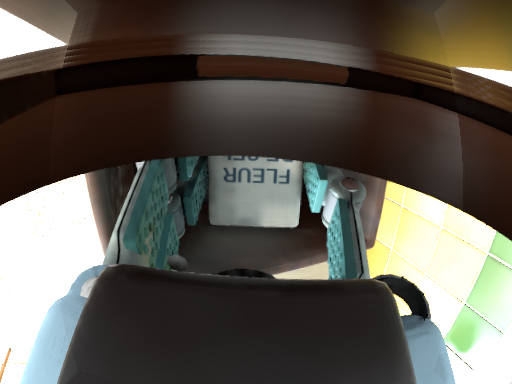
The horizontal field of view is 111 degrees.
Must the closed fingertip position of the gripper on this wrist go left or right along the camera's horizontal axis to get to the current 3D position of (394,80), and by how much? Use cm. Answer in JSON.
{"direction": "right", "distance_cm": 6.6}

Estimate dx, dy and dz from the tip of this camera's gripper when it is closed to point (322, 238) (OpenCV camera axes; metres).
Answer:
(0.040, 0.046, 0.022)

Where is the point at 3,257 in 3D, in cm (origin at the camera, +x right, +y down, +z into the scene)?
(-161.3, 41.8, 109.7)

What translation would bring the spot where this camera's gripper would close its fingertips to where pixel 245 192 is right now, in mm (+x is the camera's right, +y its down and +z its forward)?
(-5, 18, 4)

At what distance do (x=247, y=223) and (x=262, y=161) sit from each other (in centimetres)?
3.5

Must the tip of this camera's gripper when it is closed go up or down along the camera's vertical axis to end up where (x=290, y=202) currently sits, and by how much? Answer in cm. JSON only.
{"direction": "down", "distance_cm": 2.4}

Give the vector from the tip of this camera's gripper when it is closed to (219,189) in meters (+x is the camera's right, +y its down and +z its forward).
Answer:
(-0.018, 0.017, 0.004)

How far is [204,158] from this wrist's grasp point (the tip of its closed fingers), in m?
0.03

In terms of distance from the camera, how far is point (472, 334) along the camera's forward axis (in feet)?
1.20

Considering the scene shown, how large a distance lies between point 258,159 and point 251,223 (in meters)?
0.04

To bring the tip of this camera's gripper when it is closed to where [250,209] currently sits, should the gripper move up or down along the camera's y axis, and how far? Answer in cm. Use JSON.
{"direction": "down", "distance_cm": 2.7}

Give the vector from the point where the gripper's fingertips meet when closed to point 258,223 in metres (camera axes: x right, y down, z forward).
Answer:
(0.002, 0.035, 0.009)

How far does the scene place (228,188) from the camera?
5.32 inches

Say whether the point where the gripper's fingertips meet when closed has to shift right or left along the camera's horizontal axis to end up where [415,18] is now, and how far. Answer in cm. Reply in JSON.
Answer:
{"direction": "right", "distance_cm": 3.8}

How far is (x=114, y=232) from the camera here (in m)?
0.06

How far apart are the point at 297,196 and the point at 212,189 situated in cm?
4.4

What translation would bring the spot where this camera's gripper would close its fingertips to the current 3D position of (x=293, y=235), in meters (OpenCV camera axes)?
(0.023, 0.044, 0.026)

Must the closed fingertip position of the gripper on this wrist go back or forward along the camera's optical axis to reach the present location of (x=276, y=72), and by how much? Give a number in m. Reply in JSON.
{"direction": "back", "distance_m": 0.045}

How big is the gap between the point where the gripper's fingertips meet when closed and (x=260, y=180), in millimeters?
13

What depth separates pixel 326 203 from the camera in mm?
105
